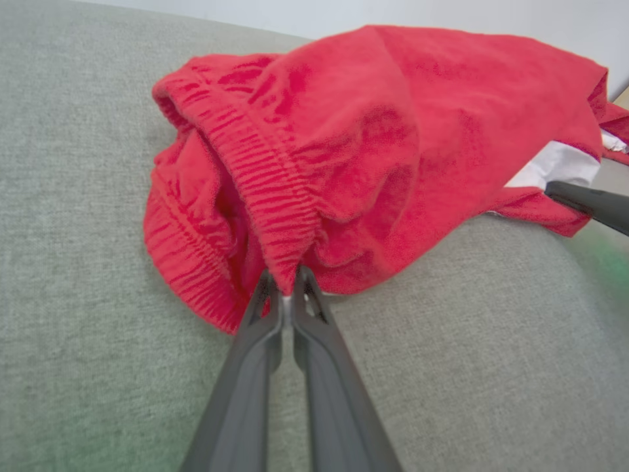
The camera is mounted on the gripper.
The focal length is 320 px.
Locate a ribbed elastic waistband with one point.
(260, 177)
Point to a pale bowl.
no pale bowl in view
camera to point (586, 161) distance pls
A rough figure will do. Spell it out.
twenty centimetres
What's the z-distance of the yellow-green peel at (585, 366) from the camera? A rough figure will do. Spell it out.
no yellow-green peel in view
